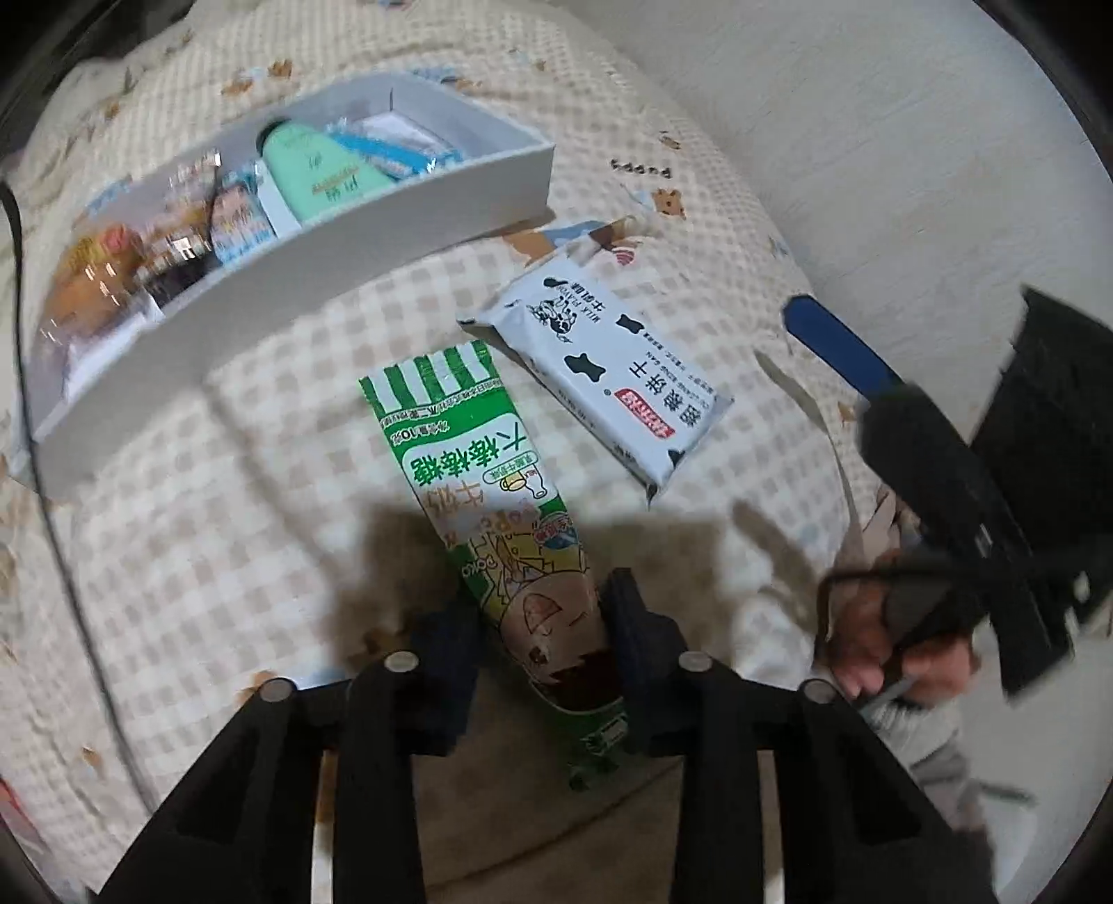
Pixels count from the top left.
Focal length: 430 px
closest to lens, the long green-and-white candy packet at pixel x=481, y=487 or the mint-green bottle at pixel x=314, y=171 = long green-and-white candy packet
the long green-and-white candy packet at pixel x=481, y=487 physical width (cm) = 3.2
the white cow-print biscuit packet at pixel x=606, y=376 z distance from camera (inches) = 5.4
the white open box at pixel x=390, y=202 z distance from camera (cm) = 11.9
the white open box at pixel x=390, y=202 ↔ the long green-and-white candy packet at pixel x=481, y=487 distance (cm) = 10.4
